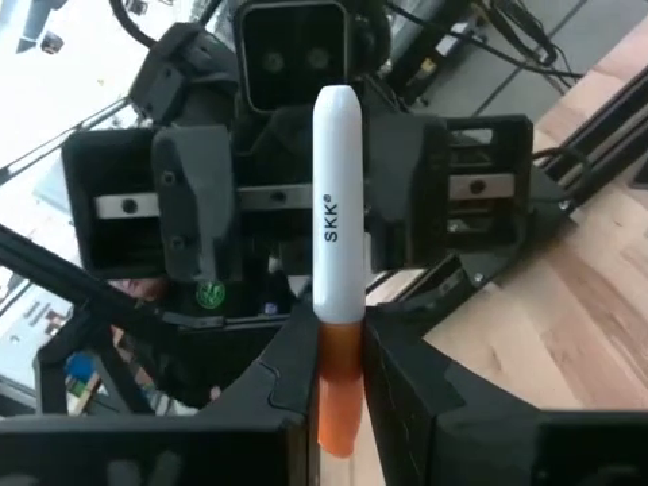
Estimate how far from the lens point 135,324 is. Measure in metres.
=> 0.510 metres
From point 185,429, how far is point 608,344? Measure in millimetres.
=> 385 millimetres
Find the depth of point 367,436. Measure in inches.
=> 19.9 inches
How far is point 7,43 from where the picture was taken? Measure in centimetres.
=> 309.2 centimetres
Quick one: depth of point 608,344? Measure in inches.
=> 13.4 inches
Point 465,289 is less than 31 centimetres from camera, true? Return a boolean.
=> false
